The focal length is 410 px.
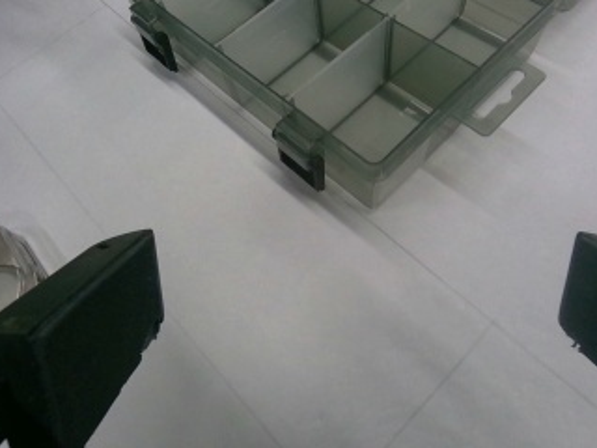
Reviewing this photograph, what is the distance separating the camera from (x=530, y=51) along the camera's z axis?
0.657 ft

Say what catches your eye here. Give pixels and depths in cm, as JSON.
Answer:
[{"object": "box", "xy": [347, 64], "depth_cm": 17.6}]

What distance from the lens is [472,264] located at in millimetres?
169

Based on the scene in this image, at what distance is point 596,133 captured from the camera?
18.4 centimetres

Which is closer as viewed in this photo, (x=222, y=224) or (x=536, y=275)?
(x=536, y=275)

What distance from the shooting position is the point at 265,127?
0.215 meters

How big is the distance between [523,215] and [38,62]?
29.6cm

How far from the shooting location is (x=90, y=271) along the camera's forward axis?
2.87 inches

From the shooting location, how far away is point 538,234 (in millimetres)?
169

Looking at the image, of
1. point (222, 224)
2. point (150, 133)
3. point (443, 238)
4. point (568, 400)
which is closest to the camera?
point (568, 400)

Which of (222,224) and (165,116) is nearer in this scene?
(222,224)

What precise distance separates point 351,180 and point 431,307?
0.204 ft

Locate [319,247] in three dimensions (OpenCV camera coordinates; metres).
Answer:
(0.010, 0.011, 0.183)

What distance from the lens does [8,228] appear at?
21.5cm

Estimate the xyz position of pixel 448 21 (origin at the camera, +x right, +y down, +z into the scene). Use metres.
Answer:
(0.084, -0.113, 0.220)

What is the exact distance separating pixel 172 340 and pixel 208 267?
0.113 feet

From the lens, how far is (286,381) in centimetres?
16.3

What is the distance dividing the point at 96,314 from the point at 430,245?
140 millimetres
